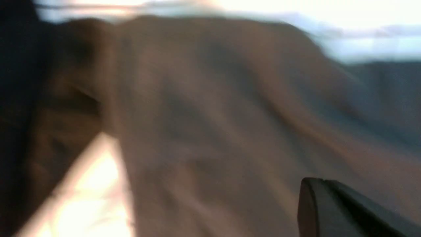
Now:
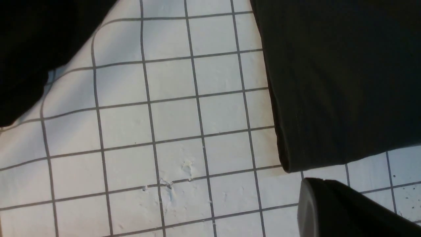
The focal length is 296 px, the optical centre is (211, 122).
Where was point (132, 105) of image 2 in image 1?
out of view
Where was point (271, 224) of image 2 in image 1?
out of view
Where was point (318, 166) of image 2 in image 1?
out of view
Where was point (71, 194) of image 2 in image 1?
out of view
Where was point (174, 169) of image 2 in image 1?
out of view
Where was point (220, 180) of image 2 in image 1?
out of view
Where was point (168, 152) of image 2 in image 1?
out of view
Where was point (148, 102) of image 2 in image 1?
out of view
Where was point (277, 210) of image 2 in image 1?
out of view
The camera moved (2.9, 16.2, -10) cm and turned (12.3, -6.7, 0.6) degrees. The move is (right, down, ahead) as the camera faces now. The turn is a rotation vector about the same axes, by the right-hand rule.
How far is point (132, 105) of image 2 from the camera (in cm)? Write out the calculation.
Same point in image 1: out of view, so can't triangulate
Depth by eye ≈ 28.6 cm
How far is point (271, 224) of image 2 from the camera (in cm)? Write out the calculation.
Same point in image 1: out of view, so can't triangulate
Depth by eye ≈ 29.5 cm
